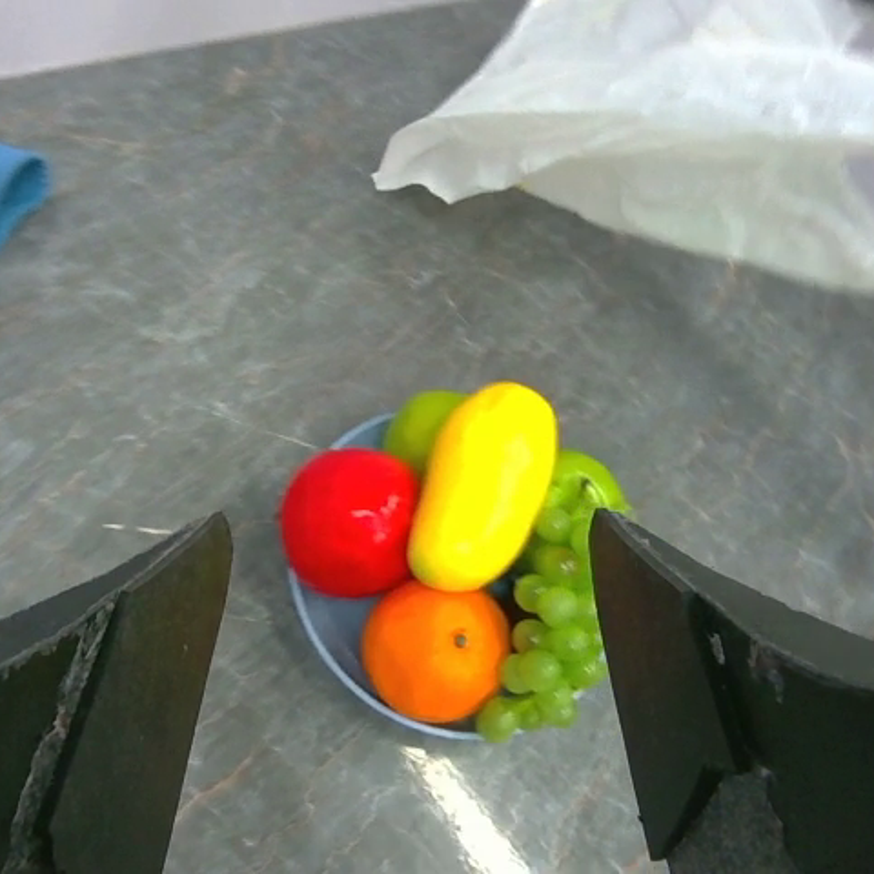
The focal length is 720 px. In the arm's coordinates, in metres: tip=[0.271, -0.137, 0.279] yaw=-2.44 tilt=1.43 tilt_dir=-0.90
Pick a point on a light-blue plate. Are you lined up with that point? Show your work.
Light-blue plate: at (310, 616)
Going straight down, the gripper lands at: (302, 736)
Error right in the picture: about -0.003 m
Error up in the picture: about 0.057 m
Picture right, in the arm's axes = (cos(yaw), sin(yaw)) = (cos(-2.44), sin(-2.44)) = (-0.764, -0.645)
Picture up, in the arm's axes = (-sin(yaw), cos(yaw)) = (0.645, -0.764)
Move = error right * picture right + error up * picture up = -0.003 * (-0.764, -0.645) + 0.057 * (0.645, -0.764) = (0.039, -0.042) m
Target = tip + move = (0.271, -0.137) + (0.039, -0.042) = (0.310, -0.179) m
Length of the move = sqrt(0.039^2 + (-0.042)^2) = 0.057 m
Lined up (within 0.02 m)? 0.057 >= 0.02, so no
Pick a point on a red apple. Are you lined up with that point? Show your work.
Red apple: at (348, 523)
Going straight down, the gripper lands at: (302, 736)
Error right in the picture: about 0.009 m
Error up in the picture: about 0.087 m
Picture right, in the arm's axes = (cos(yaw), sin(yaw)) = (cos(-2.44), sin(-2.44)) = (-0.764, -0.645)
Picture up, in the arm's axes = (-sin(yaw), cos(yaw)) = (0.645, -0.764)
Move = error right * picture right + error up * picture up = 0.009 * (-0.764, -0.645) + 0.087 * (0.645, -0.764) = (0.049, -0.072) m
Target = tip + move = (0.271, -0.137) + (0.049, -0.072) = (0.320, -0.209) m
Length of the move = sqrt(0.049^2 + (-0.072)^2) = 0.087 m
Lined up (within 0.02 m)? 0.087 >= 0.02, so no
